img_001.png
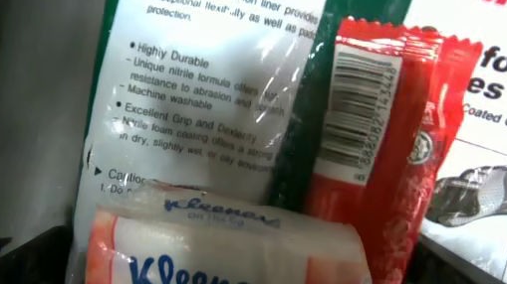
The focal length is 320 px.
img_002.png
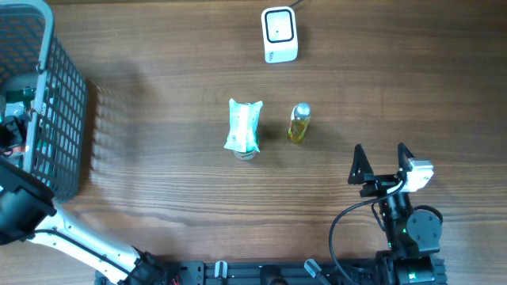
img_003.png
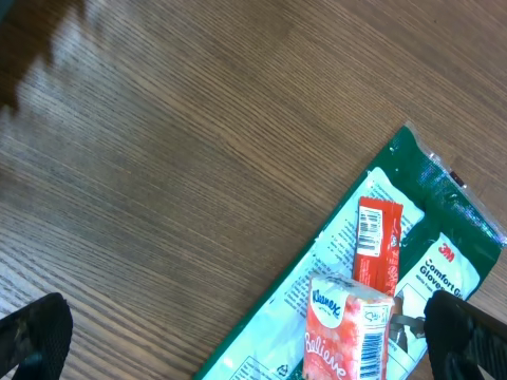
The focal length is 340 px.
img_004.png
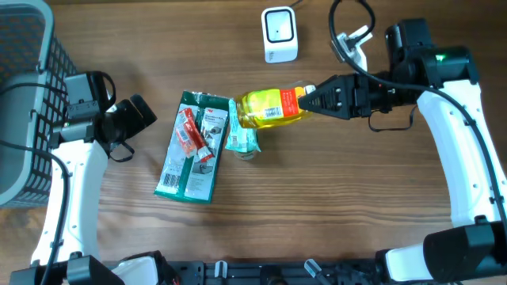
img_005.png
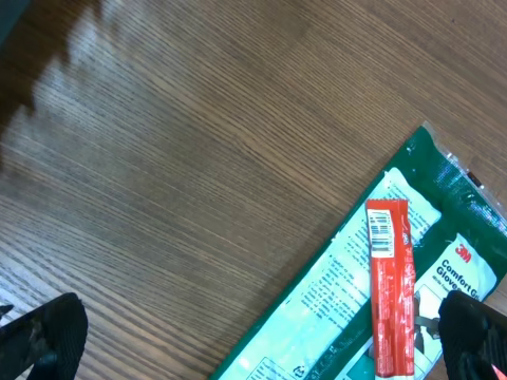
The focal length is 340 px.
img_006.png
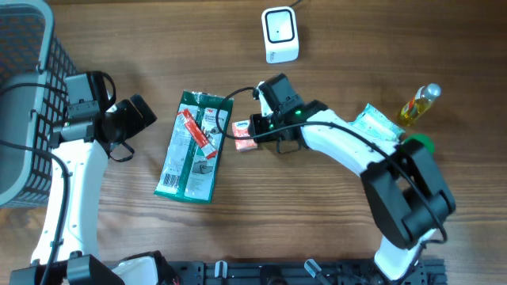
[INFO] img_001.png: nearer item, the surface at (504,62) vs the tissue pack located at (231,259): The tissue pack located at (231,259)
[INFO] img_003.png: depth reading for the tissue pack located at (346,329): 191mm
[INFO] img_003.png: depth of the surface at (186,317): 231mm
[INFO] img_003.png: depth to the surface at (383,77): 260mm
